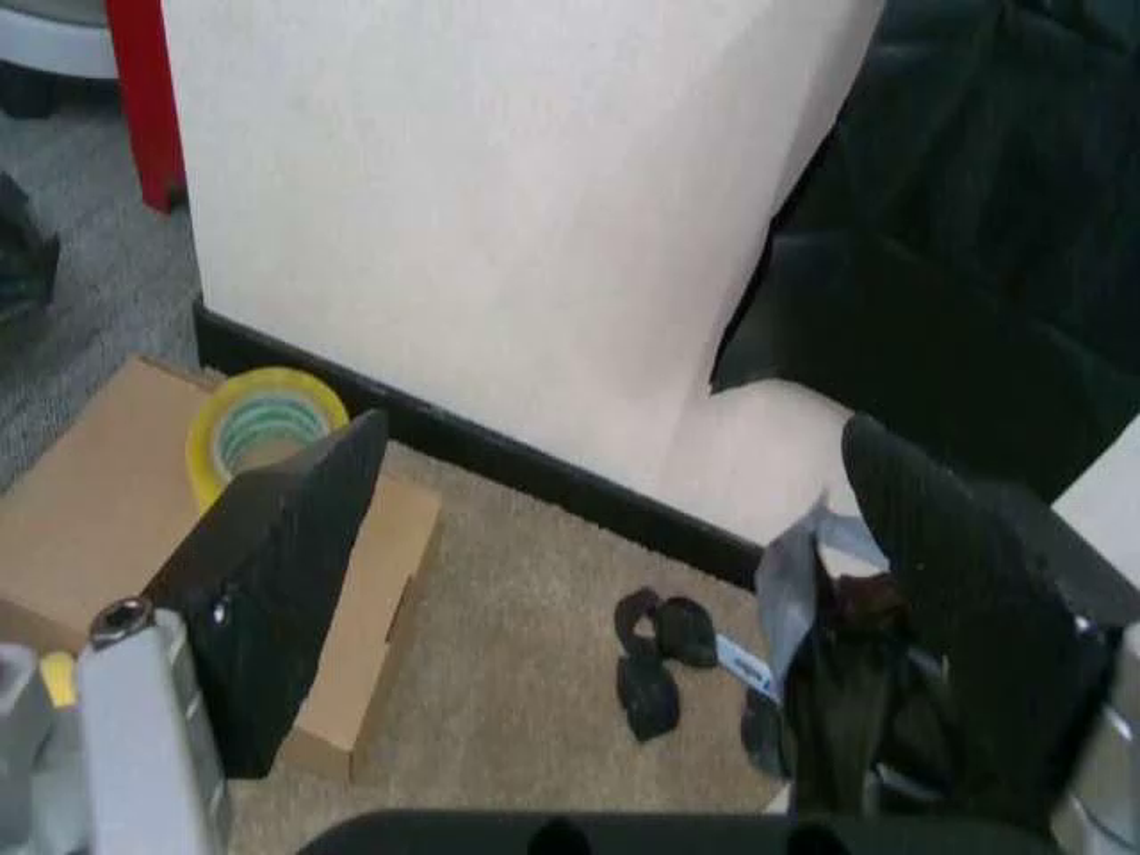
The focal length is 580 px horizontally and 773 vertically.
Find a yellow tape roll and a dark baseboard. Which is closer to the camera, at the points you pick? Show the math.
Yellow tape roll: pixel (268, 410), depth ≈ 46.8 cm
Dark baseboard: pixel (232, 348), depth ≈ 56.9 cm
Depths: 46.8 < 56.9
Closer: yellow tape roll
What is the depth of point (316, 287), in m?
0.530
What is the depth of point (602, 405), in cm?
55.5
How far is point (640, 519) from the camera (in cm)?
62.2
